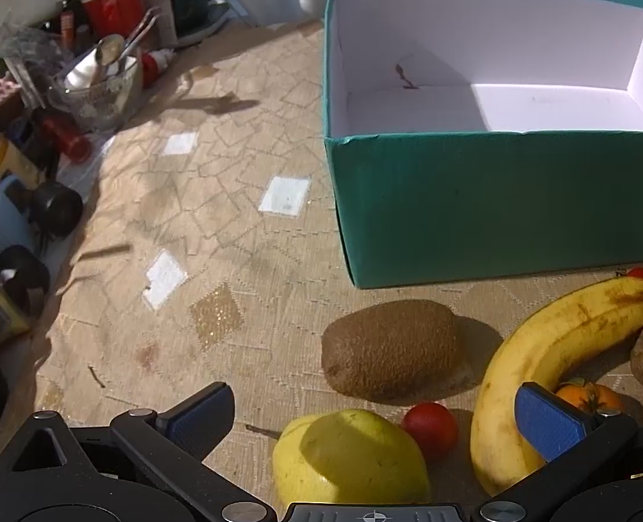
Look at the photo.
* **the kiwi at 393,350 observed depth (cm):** 19
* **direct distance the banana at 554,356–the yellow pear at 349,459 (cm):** 11
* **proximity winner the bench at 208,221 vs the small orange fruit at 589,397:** small orange fruit
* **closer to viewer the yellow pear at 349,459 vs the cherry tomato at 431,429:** yellow pear
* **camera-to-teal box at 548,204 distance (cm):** 19
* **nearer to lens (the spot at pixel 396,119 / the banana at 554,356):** banana at 554,356
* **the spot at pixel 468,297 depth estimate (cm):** 24
